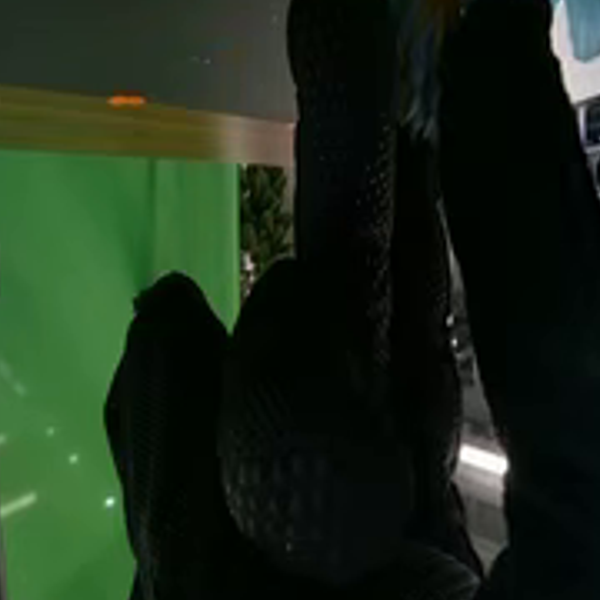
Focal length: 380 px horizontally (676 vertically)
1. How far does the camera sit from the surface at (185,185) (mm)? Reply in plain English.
Along the camera's viewing axis, the surface at (185,185) is 1384 millimetres out.
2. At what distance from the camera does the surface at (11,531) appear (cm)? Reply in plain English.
From the lens, the surface at (11,531) is about 96.1 centimetres away.
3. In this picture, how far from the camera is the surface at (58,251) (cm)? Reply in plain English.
From the lens, the surface at (58,251) is about 106.1 centimetres away.
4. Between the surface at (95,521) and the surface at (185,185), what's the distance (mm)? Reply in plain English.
The direct distance between the surface at (95,521) and the surface at (185,185) works out to 701 millimetres.
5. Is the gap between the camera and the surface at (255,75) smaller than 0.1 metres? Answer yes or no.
no
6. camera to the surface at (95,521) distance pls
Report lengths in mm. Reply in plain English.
The surface at (95,521) is at a depth of 1135 millimetres.
